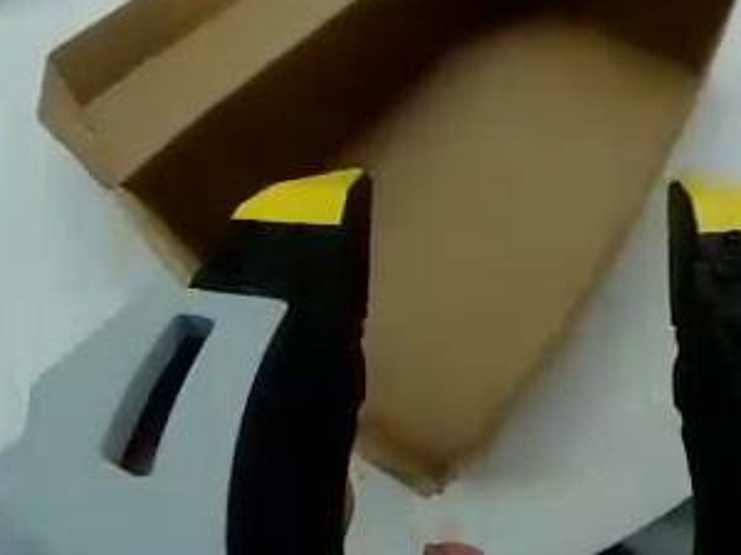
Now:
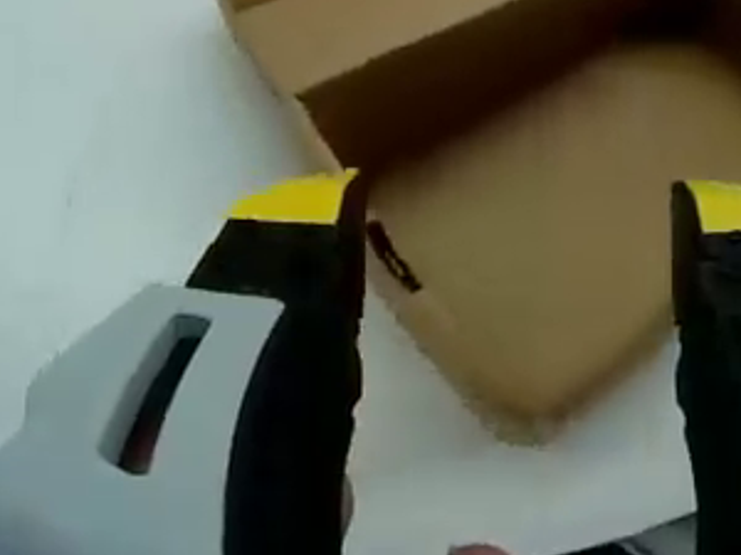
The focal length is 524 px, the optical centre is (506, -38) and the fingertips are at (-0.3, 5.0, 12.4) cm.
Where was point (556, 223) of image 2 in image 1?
[434, 239]
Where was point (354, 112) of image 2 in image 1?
[194, 178]
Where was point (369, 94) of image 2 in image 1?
[202, 158]
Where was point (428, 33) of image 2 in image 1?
[250, 76]
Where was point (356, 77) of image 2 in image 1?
[184, 143]
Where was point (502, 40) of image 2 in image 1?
[336, 63]
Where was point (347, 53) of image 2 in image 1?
[176, 119]
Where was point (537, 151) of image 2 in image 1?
[400, 168]
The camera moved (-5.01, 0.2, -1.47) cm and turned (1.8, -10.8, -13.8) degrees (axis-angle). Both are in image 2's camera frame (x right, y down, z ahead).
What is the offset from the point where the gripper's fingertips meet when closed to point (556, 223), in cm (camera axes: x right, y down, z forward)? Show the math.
In image 1: (434, 239)
Lens distortion: too large to triangulate
Depth ≈ 24.4 cm
Right of the camera ≈ 2.6 cm
Down from the camera ≈ 13.4 cm
From the fingertips = (right, down, depth) − fingertips = (2.6, 13.4, 24.4) − (-0.3, 5.0, 12.4) = (2.9, 8.4, 12.0) cm
Between the fingers? no
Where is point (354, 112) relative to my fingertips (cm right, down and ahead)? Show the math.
In image 1: (194, 178)
Lens distortion: too large to triangulate
Depth ≈ 21.4 cm
Right of the camera ≈ -6.6 cm
Down from the camera ≈ 6.5 cm
From the fingertips = (right, down, depth) − fingertips = (-6.6, 6.5, 21.4) − (-0.3, 5.0, 12.4) = (-6.3, 1.5, 9.0) cm
Between the fingers? no
